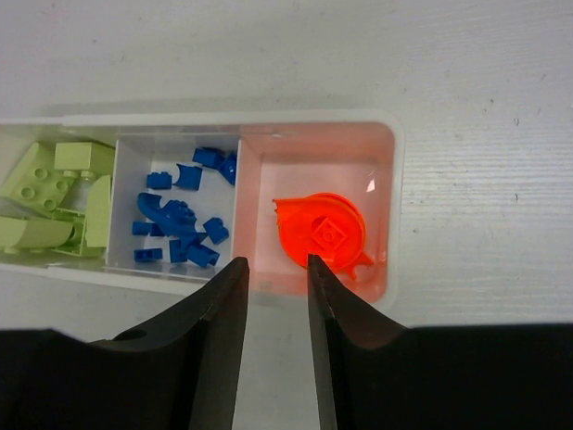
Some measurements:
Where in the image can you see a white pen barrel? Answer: This image doesn't seem to have a white pen barrel in it.
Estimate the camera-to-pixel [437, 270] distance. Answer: 21.9 cm
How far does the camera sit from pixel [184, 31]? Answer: 27.7 cm
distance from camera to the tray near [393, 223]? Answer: 16.7 cm
